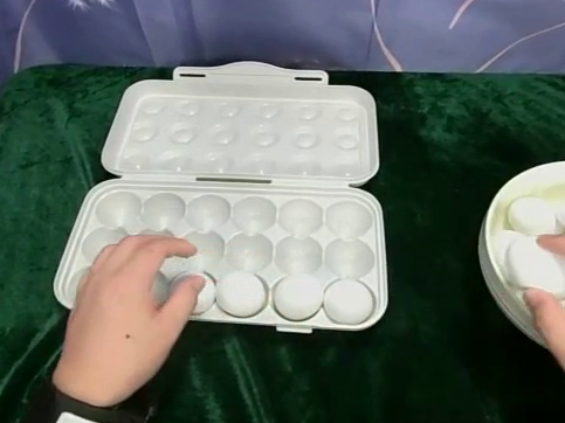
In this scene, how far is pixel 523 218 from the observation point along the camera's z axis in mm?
537

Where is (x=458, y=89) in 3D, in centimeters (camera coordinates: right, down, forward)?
(22.1, -17.1, 69.7)

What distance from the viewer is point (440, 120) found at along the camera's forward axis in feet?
2.187

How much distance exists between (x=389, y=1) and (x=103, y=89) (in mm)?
383

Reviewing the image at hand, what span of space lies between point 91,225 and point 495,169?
0.437m

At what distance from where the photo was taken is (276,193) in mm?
578

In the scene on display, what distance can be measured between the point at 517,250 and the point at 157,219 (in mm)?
340

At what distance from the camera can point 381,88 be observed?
2.314ft

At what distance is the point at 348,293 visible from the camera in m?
0.514

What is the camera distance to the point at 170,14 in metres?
0.641

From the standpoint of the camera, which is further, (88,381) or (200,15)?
(200,15)

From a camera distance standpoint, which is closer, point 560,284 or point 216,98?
point 560,284

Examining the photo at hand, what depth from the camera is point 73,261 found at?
1.763 ft

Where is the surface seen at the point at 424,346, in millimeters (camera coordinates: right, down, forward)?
(125, 131, 519)

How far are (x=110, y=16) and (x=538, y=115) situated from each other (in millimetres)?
534

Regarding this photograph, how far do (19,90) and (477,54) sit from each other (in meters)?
0.590

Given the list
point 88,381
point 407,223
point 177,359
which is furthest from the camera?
point 407,223

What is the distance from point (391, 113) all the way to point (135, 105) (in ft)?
1.024

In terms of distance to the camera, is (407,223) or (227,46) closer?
(407,223)

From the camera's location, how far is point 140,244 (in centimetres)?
43.1

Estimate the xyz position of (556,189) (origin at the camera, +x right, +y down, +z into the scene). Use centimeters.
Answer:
(26.0, -2.5, 54.5)

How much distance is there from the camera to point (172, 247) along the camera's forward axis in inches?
17.60

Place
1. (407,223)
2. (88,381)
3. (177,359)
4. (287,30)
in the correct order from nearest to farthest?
1. (88,381)
2. (177,359)
3. (407,223)
4. (287,30)
